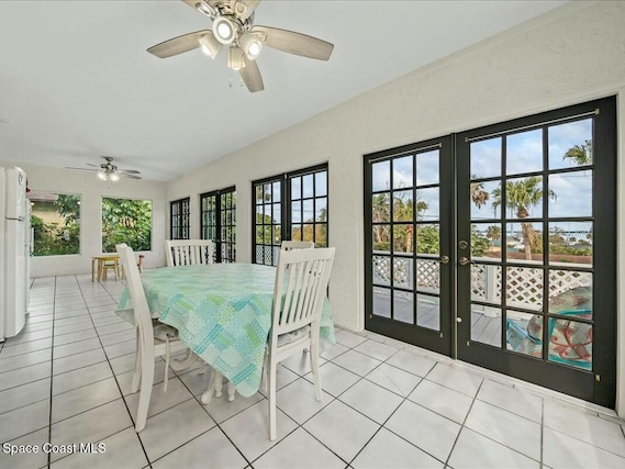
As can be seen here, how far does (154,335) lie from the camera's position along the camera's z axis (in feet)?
5.24

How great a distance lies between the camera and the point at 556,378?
70.5 inches

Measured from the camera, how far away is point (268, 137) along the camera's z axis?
3.93 metres

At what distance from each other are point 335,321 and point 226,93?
110 inches

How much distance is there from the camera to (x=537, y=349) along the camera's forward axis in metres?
1.88

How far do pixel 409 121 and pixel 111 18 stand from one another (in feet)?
7.83

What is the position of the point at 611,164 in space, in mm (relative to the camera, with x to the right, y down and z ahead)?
(1805, -425, 1613)

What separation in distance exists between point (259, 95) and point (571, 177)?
2719 mm

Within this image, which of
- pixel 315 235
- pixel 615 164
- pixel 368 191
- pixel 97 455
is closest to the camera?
pixel 97 455

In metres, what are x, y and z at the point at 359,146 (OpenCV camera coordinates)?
(0.50, -0.93, 2.78)

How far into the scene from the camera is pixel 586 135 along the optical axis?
5.63ft

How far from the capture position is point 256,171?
13.6 ft

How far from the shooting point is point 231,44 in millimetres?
1597

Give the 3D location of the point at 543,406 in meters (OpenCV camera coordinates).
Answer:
(1.46, 1.10, 1.69)

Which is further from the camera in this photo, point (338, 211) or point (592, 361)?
point (338, 211)

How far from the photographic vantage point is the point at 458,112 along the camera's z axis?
214cm

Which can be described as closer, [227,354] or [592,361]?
[227,354]

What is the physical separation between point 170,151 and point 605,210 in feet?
17.9

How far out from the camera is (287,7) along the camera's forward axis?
5.54 ft

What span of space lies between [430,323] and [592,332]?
1017 millimetres

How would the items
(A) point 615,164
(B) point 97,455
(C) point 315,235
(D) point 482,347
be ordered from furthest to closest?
1. (C) point 315,235
2. (D) point 482,347
3. (A) point 615,164
4. (B) point 97,455

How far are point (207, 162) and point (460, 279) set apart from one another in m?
5.02

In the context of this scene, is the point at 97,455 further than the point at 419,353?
No
